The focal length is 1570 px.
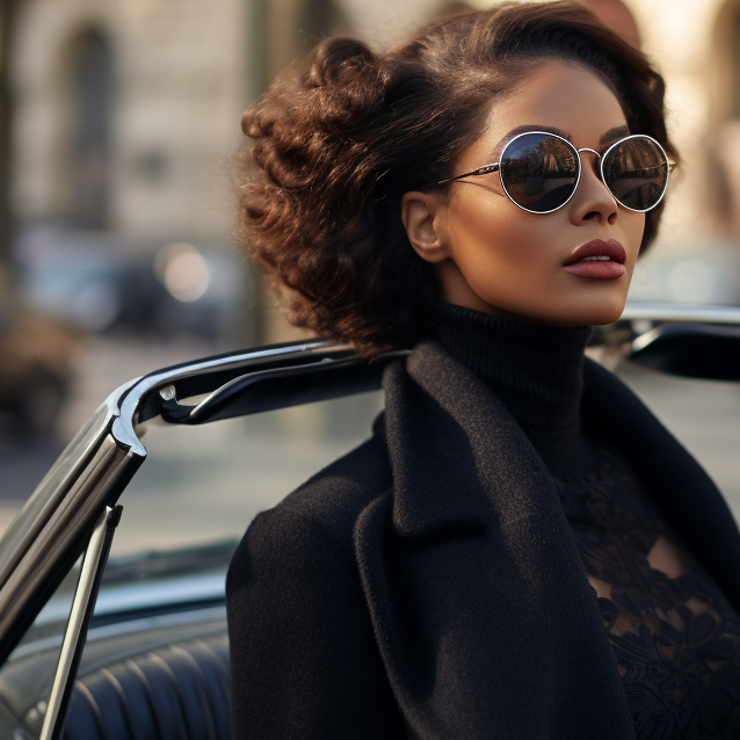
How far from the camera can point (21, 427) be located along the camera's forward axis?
14785mm

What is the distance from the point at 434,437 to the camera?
192 centimetres

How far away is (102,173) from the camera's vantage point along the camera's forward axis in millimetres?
36347

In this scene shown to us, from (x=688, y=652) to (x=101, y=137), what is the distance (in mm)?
35603

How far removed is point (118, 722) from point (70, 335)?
13025 mm

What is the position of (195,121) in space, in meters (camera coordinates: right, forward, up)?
(-3.70, 33.97, 5.28)

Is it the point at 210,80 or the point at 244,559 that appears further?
the point at 210,80

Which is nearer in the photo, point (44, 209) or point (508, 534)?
point (508, 534)

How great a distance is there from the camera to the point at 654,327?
265 centimetres

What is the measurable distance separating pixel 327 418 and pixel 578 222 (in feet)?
3.21

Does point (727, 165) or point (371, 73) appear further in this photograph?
point (727, 165)

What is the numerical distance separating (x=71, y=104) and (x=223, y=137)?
587cm

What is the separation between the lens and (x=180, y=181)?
34059mm

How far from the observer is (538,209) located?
1.96 m

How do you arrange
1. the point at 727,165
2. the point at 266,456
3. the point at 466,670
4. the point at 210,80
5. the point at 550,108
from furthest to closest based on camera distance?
1. the point at 210,80
2. the point at 727,165
3. the point at 266,456
4. the point at 550,108
5. the point at 466,670

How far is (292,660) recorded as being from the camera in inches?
68.4

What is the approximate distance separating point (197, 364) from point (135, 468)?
225 mm

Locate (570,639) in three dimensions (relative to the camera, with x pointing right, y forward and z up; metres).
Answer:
(0.23, 1.77, -0.31)

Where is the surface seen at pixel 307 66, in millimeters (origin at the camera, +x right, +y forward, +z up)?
(-86, 2221, 423)

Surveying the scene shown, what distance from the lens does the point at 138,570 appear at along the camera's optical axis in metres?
2.85

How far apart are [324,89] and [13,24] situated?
1619cm

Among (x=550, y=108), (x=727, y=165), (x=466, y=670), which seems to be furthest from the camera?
(x=727, y=165)

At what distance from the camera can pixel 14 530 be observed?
2019 mm
